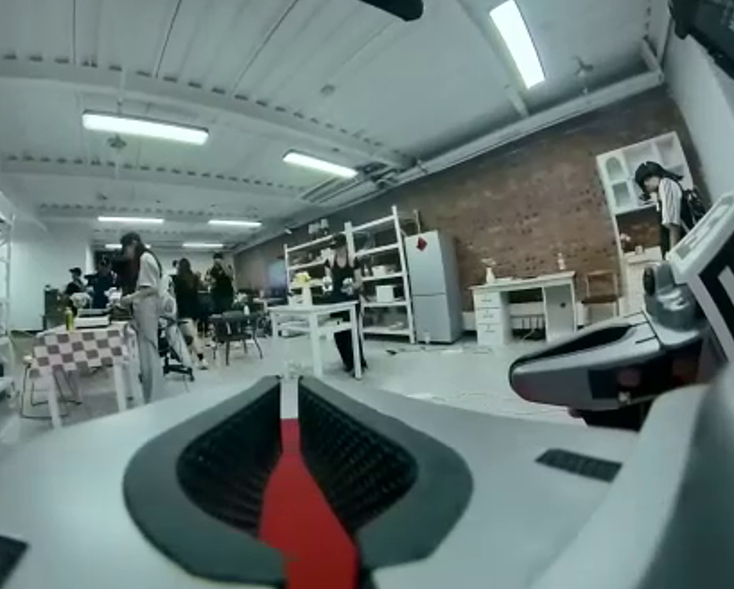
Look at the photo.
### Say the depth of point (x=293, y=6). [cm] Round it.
127cm

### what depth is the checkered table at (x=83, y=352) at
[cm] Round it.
127cm

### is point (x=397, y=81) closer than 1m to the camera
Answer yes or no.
no

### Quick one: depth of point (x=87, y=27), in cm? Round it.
66cm

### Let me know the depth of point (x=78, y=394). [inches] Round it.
69in

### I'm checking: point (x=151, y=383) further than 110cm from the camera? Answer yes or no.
yes

